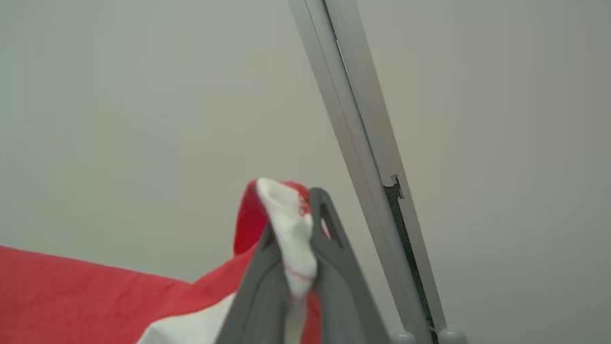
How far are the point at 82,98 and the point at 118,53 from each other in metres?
0.11

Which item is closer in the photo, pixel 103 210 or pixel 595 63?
pixel 595 63

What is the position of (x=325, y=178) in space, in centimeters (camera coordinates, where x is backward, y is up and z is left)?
(-45.6, -0.8, -2.7)

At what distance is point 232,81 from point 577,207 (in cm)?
45.5

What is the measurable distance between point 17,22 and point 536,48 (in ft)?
2.35

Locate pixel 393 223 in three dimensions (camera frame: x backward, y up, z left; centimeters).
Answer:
(-45.7, -7.0, -12.1)

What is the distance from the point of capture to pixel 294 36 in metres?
0.41

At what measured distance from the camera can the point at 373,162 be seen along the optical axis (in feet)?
1.43

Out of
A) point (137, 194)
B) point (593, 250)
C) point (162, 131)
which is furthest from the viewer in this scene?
point (137, 194)

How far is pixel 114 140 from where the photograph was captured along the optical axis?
0.53m

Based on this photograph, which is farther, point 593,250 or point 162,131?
point 162,131

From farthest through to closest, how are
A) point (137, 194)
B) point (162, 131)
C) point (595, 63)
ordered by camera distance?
point (137, 194) → point (162, 131) → point (595, 63)

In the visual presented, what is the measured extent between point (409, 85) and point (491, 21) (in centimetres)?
10.3

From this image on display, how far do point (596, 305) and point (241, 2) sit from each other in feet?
1.97

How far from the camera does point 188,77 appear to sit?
461 millimetres

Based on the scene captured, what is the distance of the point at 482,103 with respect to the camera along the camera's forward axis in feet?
1.22

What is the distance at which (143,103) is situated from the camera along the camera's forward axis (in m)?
0.49

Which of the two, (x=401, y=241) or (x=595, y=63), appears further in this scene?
(x=401, y=241)

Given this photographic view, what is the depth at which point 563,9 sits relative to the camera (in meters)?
0.32

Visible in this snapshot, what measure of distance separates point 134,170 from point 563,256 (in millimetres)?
628

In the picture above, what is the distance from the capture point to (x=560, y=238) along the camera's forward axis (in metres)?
0.40

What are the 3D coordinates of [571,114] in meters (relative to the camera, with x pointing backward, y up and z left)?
(-0.353, 0.062, -0.289)

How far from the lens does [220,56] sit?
43.8cm
